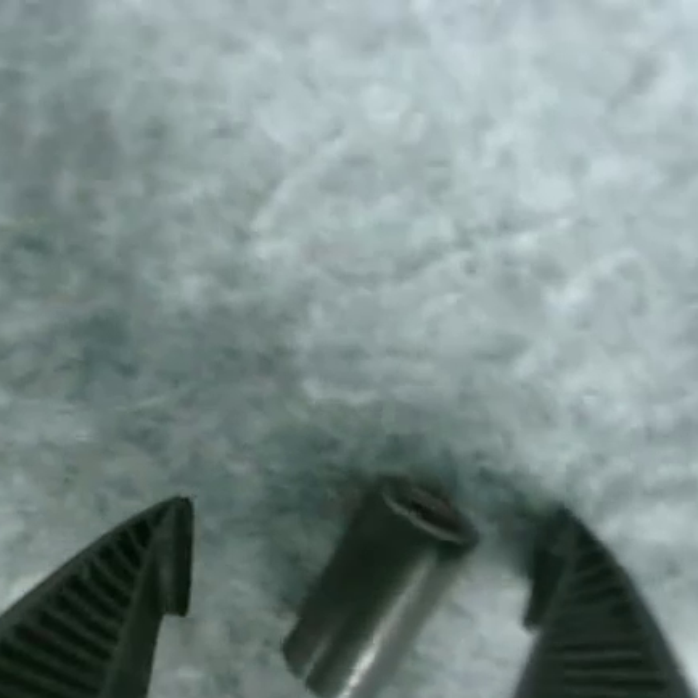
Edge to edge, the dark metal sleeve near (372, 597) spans 1.7 centimeters.
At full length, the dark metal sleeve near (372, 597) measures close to 3.8 centimeters.
